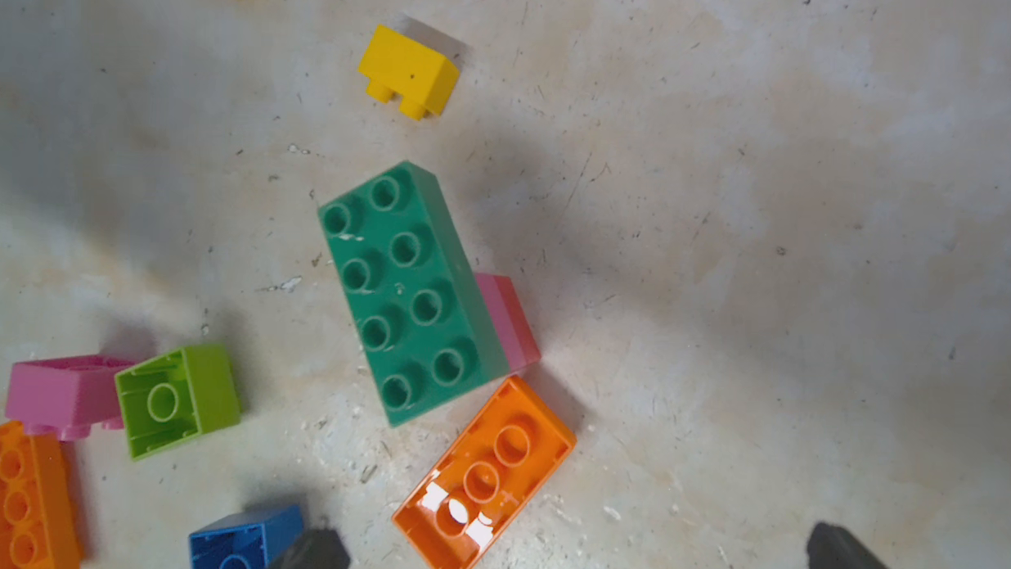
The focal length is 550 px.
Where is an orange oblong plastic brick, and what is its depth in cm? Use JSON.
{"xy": [514, 444], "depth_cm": 19.2}
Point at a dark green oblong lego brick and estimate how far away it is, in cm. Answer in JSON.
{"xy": [411, 290], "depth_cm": 15.4}
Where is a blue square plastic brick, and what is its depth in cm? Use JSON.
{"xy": [236, 546], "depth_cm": 20.2}
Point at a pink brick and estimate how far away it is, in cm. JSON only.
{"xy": [61, 399], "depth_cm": 20.1}
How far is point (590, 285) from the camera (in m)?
0.200
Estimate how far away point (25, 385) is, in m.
0.204
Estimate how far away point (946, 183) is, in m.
0.182
